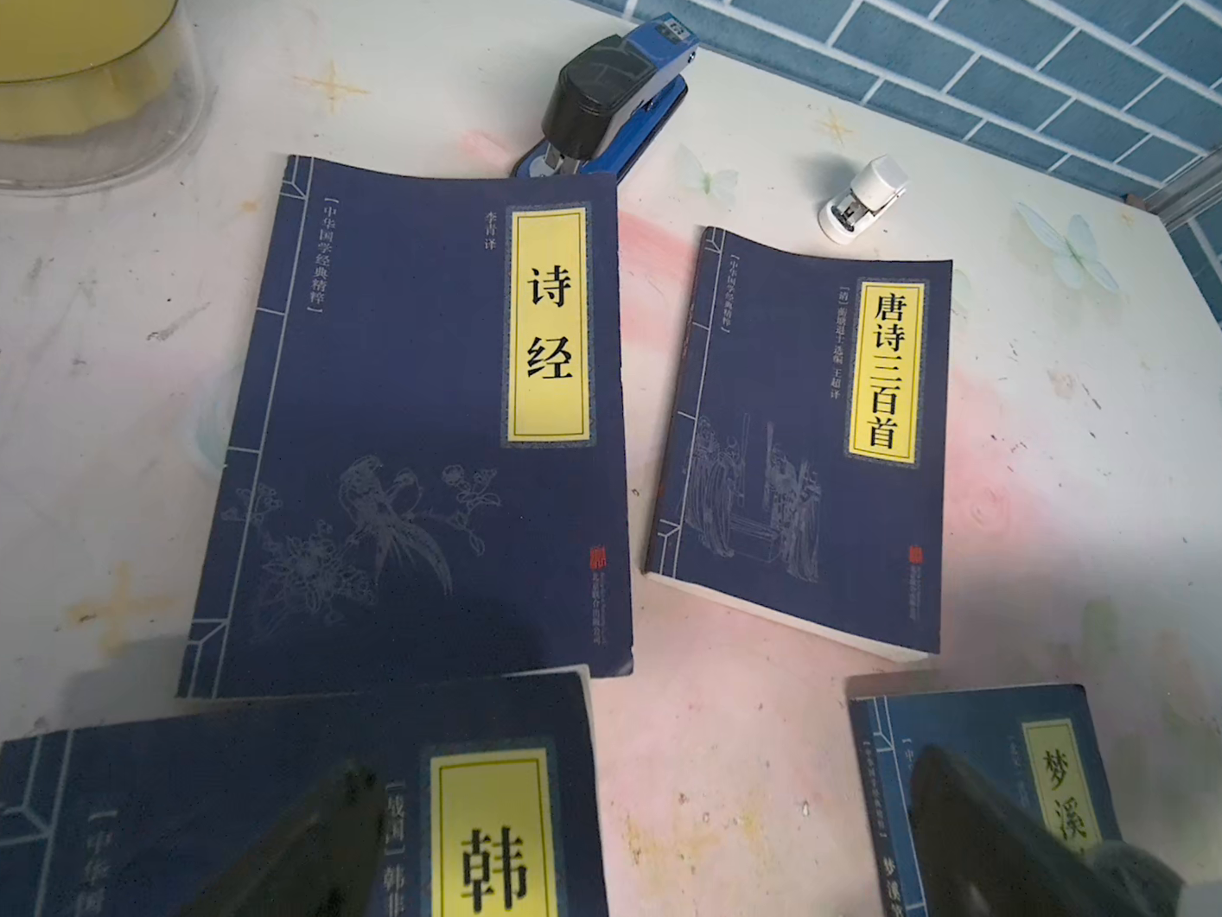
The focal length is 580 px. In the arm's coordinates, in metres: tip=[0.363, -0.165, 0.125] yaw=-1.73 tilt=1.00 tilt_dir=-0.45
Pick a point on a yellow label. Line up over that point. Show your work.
Yellow label: at (488, 806)
Where the gripper would land: (561, 758)
Gap right in the picture ≈ -0.014 m
Gap up in the picture ≈ -0.009 m
Picture right, in the arm's axes = (cos(yaw), sin(yaw)) = (cos(-1.73), sin(-1.73)) = (-0.159, -0.987)
Picture up, in the arm's axes = (-sin(yaw), cos(yaw)) = (0.987, -0.159)
Move = gap right × picture right + gap up × picture up = -0.014 × (-0.159, -0.987) + (-0.009) × (0.987, -0.159) = (-0.007, 0.015) m
Target = tip + move = (0.363, -0.165) + (-0.007, 0.015) = (0.356, -0.150) m
Distance to move = √((-0.007)² + 0.015²) = 0.017 m
Lined up before moving (within 0.02 m)? 0.017 < 0.02, so yes
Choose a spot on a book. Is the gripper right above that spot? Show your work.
Book: at (419, 547)
Where the gripper would land: (561, 758)
Gap right in the picture ≈ -0.035 m
Gap up in the picture ≈ 0.056 m
Picture right, in the arm's axes = (cos(yaw), sin(yaw)) = (cos(-1.73), sin(-1.73)) = (-0.159, -0.987)
Picture up, in the arm's axes = (-sin(yaw), cos(yaw)) = (0.987, -0.159)
Move = gap right × picture right + gap up × picture up = -0.035 × (-0.159, -0.987) + 0.056 × (0.987, -0.159) = (0.061, 0.026) m
Target = tip + move = (0.363, -0.165) + (0.061, 0.026) = (0.424, -0.139) m
Distance to move = √(0.061² + 0.026²) = 0.066 m
Lined up (within 0.02 m)? 0.066 ≥ 0.02, so no
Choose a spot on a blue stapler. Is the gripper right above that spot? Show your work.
Blue stapler: at (621, 86)
Where the gripper would land: (561, 758)
Gap right in the picture ≈ 0.011 m
Gap up in the picture ≈ 0.232 m
Picture right, in the arm's axes = (cos(yaw), sin(yaw)) = (cos(-1.73), sin(-1.73)) = (-0.159, -0.987)
Picture up, in the arm's axes = (-sin(yaw), cos(yaw)) = (0.987, -0.159)
Move = gap right × picture right + gap up × picture up = 0.011 × (-0.159, -0.987) + 0.232 × (0.987, -0.159) = (0.227, -0.048) m
Target = tip + move = (0.363, -0.165) + (0.227, -0.048) = (0.590, -0.213) m
Distance to move = √(0.227² + (-0.048)²) = 0.232 m
Lined up (within 0.02 m)? 0.232 ≥ 0.02, so no
